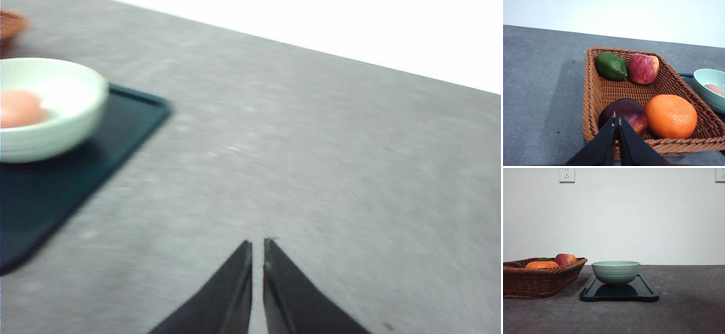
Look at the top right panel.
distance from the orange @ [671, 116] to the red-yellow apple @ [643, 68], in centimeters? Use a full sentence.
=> The distance from the orange @ [671, 116] to the red-yellow apple @ [643, 68] is 14.6 cm.
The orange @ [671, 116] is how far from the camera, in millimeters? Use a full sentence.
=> From the viewpoint of this photo, the orange @ [671, 116] is 217 mm away.
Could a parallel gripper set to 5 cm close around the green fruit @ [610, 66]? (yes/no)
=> No.
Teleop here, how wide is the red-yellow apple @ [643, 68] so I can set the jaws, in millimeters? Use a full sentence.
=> The physical width of the red-yellow apple @ [643, 68] comes out to 69 mm.
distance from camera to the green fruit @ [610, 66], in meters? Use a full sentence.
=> The distance from the camera to the green fruit @ [610, 66] is 0.347 m.
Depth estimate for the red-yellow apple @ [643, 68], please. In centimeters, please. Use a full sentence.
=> The red-yellow apple @ [643, 68] has a depth from the camera of 33.9 cm.
